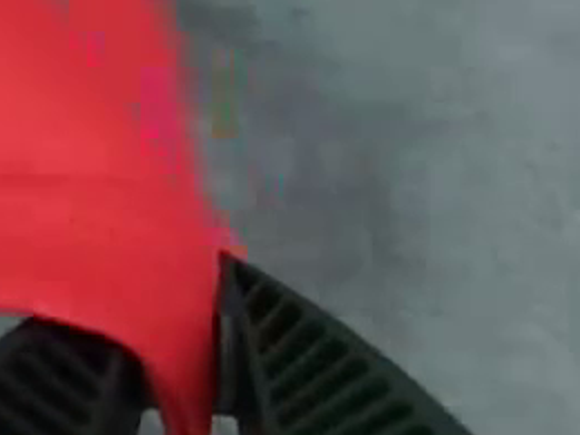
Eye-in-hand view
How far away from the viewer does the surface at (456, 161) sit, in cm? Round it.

36 centimetres

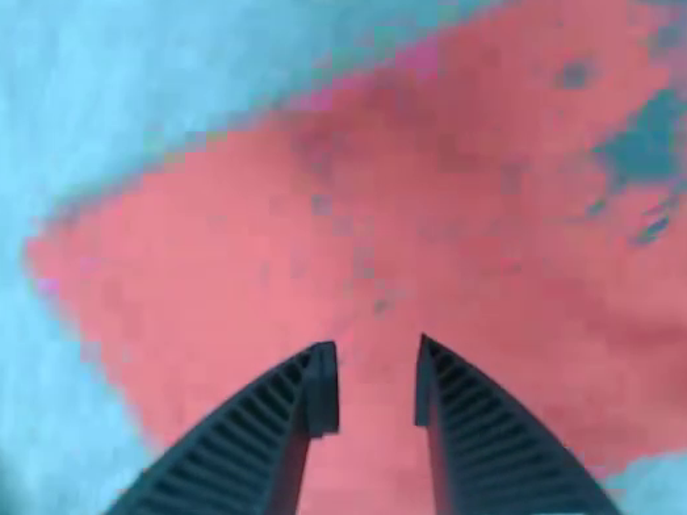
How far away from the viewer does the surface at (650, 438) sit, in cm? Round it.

18 centimetres

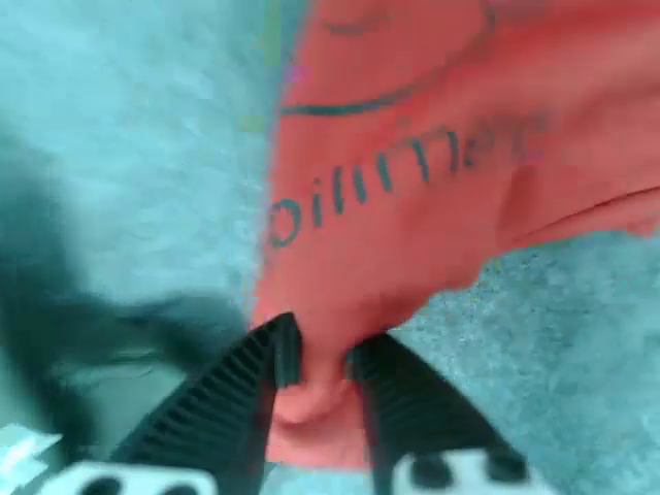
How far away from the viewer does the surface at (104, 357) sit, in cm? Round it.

20 centimetres

